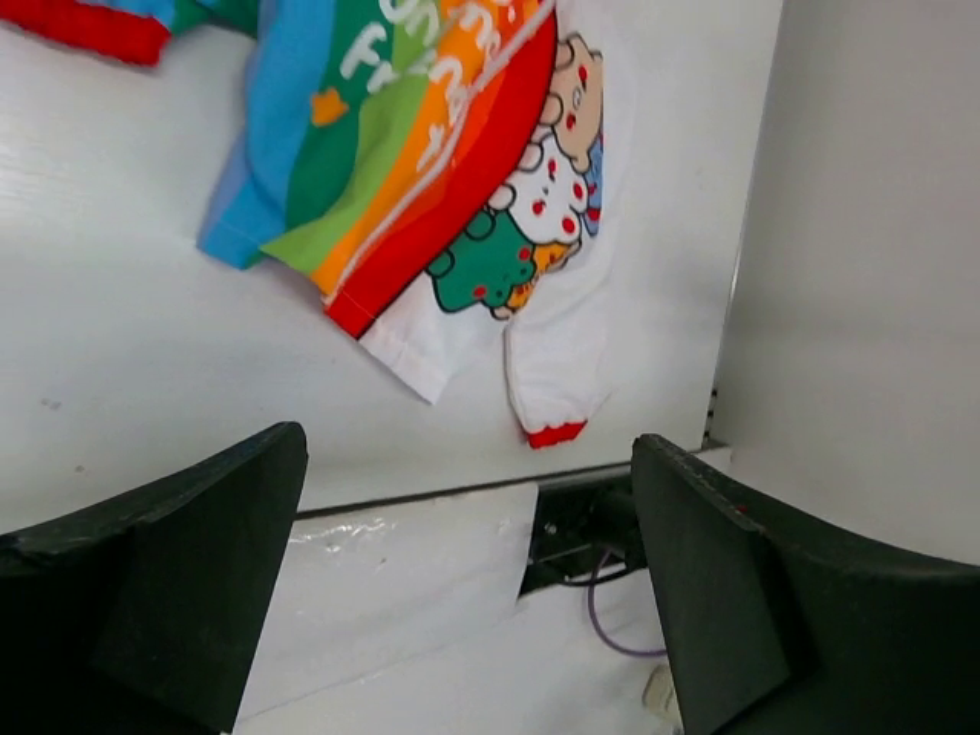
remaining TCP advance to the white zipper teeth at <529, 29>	0.347 m.
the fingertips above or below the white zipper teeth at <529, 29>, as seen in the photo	Below.
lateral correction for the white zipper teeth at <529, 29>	Right.
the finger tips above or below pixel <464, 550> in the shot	Above.
